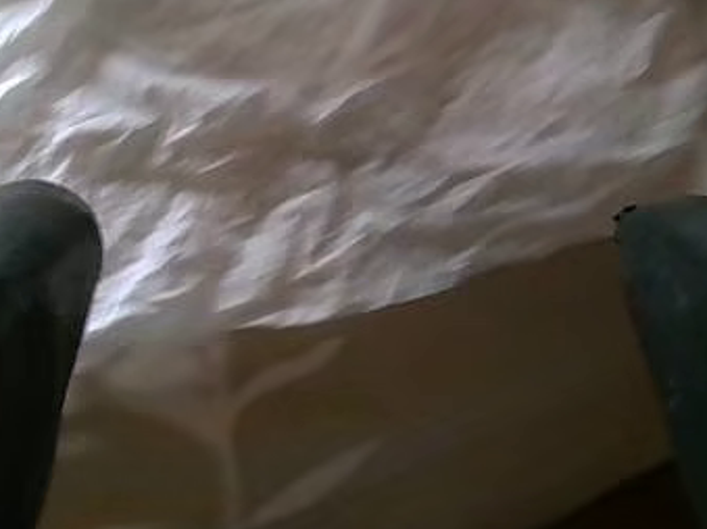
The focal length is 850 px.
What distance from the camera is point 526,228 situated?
0.17 metres

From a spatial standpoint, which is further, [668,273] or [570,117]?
[570,117]

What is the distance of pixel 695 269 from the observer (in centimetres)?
8.2

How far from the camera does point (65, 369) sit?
0.09 meters

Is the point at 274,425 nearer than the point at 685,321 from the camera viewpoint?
No

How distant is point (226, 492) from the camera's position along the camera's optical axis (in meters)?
0.19

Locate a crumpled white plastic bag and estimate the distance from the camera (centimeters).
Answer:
(290, 78), 17.5 centimeters

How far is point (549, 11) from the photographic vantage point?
0.17m

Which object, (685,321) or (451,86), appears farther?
(451,86)

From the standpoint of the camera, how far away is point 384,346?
0.18m

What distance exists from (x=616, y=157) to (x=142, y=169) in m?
0.10

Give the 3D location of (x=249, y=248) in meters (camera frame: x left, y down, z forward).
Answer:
(0.022, -0.003, 0.175)

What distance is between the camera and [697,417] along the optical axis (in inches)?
3.31

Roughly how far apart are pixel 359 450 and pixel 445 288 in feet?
0.14

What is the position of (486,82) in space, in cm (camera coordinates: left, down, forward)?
(-2.7, -3.7, 16.9)

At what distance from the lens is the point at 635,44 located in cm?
16.6
